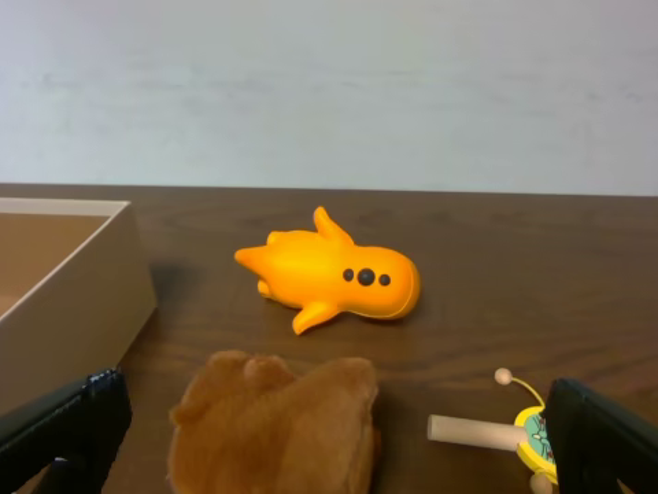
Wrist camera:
i need to know: does the orange toy near (336, 275) go farther from the camera or closer to the camera when it's moved to the brown plush toy near (276, 420)?
[A] farther
[B] closer
[B]
Is the claw left of the brown plush toy near (276, 420)?
[A] No
[B] Yes
[A]
To land on the brown plush toy near (276, 420), should the orange toy near (336, 275) move up or down on screen?
[A] down
[B] up
[A]
